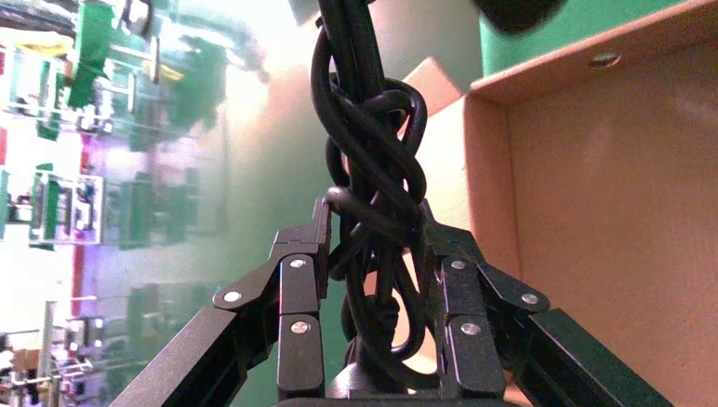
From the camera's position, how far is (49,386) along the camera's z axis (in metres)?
5.440

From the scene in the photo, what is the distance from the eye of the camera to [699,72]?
25.3 centimetres

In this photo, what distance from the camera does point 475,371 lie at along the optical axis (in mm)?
86

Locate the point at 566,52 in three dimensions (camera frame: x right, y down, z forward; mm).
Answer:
(137, -100, 271)

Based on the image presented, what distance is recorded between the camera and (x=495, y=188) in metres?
0.333

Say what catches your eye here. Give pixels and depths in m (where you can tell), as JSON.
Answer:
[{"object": "power cord", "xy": [368, 158]}, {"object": "box", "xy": [623, 223], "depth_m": 0.278}]

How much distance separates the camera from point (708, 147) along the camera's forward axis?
247mm

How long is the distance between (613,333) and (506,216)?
11.1 centimetres

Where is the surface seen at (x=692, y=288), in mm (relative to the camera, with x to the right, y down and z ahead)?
(204, 52, 250)

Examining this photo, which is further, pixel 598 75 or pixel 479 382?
pixel 598 75

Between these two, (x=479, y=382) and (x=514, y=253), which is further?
(x=514, y=253)

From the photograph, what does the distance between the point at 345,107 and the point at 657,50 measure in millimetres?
246

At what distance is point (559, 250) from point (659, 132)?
102 millimetres

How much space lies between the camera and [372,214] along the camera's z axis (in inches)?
5.40

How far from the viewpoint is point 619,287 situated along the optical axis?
278 millimetres

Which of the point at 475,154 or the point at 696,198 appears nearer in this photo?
the point at 696,198

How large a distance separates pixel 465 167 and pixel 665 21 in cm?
14.6

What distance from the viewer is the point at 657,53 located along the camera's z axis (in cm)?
26.7
